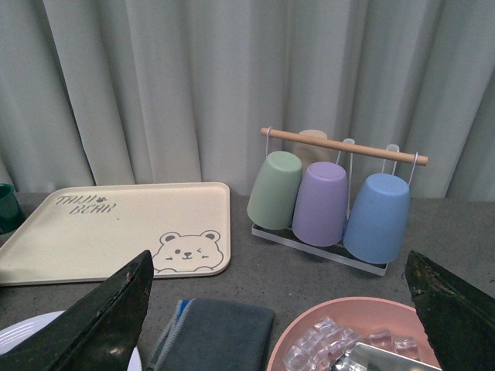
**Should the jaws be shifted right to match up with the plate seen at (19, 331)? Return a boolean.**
False

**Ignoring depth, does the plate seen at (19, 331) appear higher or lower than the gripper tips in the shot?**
Lower

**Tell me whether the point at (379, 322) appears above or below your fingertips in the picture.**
Below

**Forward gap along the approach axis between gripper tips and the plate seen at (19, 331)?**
15.4 cm

